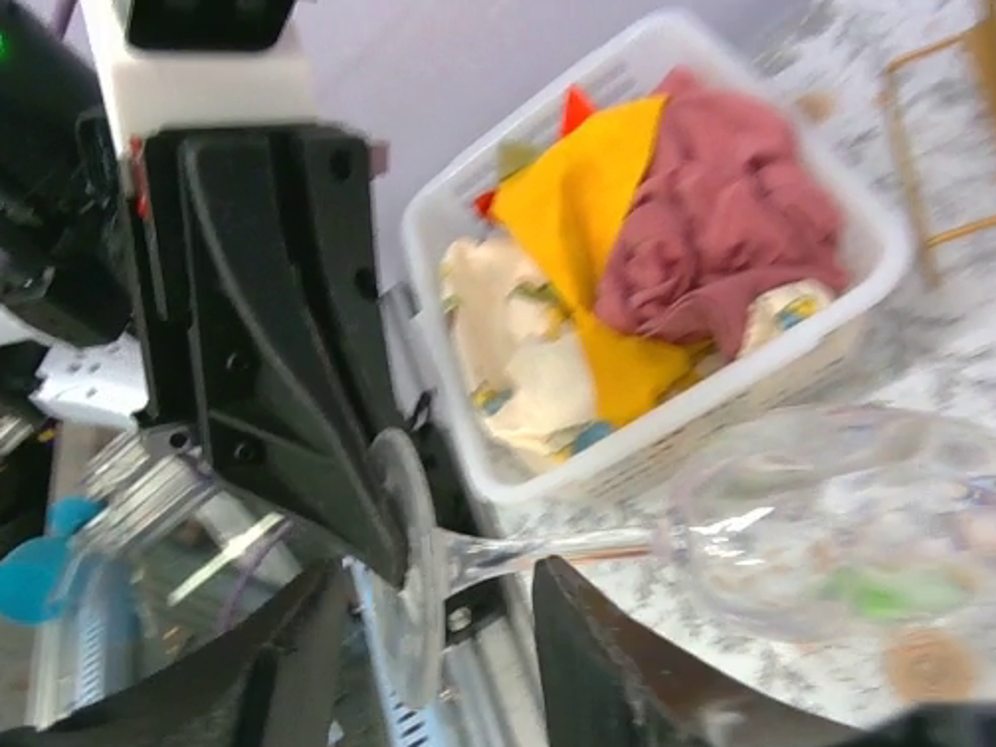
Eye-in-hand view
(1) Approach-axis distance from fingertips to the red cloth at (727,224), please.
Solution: 30.7 centimeters
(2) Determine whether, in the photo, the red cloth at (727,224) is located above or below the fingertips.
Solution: above
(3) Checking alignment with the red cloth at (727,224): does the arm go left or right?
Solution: right
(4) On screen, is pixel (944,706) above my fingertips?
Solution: no
